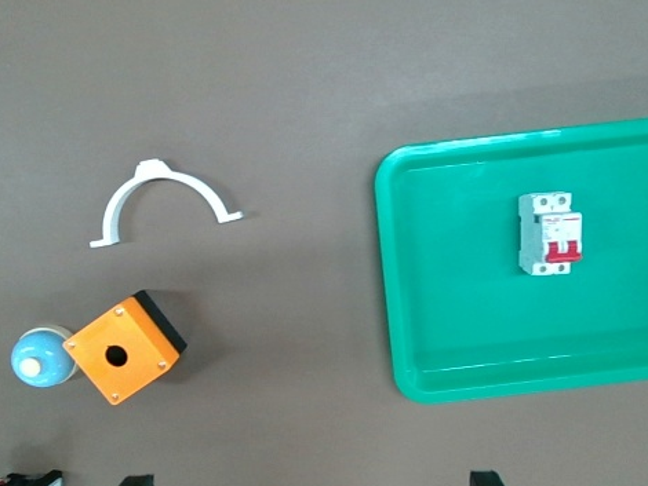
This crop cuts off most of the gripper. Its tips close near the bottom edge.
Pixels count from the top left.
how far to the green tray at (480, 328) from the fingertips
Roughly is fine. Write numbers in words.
forty-three centimetres

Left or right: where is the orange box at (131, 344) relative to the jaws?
left

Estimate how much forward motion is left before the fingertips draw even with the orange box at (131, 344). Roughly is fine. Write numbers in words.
thirty-three centimetres

